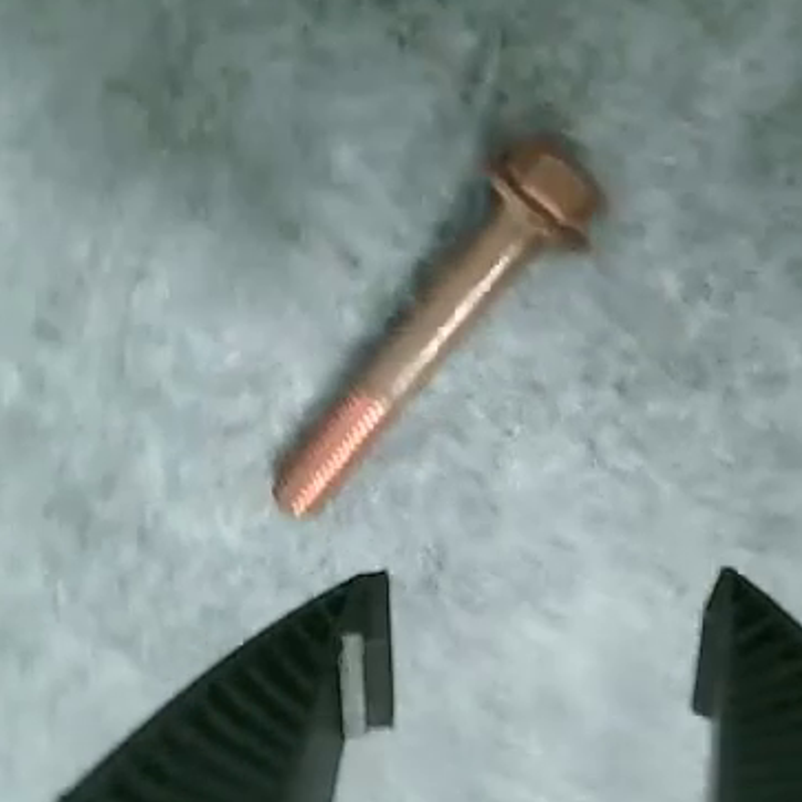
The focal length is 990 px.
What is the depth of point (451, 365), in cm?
17.1
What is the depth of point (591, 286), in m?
0.167
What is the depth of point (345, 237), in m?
0.161
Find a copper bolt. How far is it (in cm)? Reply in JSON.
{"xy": [431, 323], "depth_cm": 16.4}
